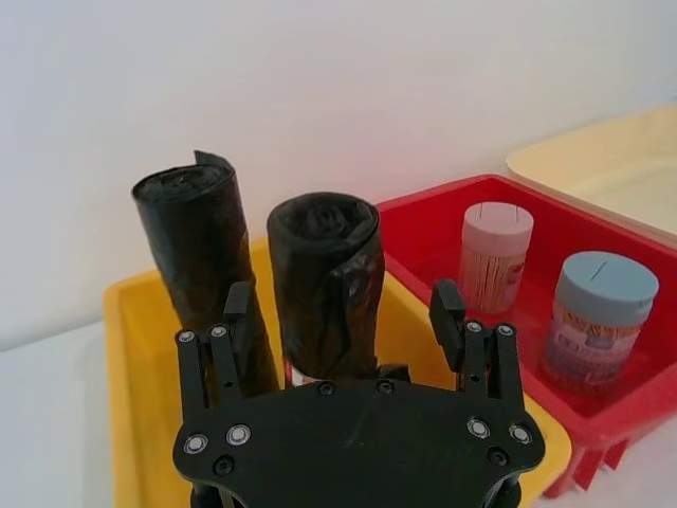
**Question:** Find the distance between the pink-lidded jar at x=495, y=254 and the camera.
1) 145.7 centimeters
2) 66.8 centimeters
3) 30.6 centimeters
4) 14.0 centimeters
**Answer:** 3)

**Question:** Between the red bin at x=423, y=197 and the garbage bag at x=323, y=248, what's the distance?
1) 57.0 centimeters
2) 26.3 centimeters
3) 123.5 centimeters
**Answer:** 2)

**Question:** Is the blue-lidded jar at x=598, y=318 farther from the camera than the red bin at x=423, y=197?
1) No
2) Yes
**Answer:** 1)

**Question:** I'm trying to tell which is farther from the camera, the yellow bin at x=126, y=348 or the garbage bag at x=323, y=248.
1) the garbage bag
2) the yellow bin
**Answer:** 2)

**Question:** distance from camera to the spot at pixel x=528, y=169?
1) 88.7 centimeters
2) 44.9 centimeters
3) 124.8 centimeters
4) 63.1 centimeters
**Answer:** 2)

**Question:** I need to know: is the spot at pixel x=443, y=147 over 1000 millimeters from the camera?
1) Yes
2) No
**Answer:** 2)

